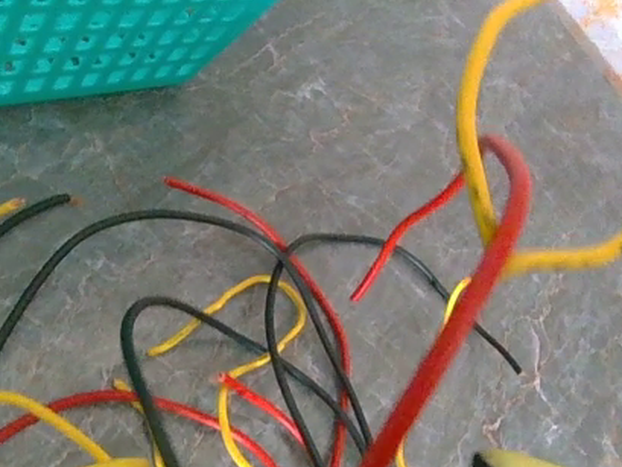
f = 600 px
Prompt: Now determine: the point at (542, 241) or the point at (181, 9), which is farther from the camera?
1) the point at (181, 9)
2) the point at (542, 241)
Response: 2

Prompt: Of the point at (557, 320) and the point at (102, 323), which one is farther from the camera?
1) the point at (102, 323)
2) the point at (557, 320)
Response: 2

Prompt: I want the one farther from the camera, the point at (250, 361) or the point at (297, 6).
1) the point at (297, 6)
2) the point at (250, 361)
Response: 1

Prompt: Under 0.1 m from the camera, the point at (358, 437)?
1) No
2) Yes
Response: 1

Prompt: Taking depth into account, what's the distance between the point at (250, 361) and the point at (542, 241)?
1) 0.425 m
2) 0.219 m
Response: 2

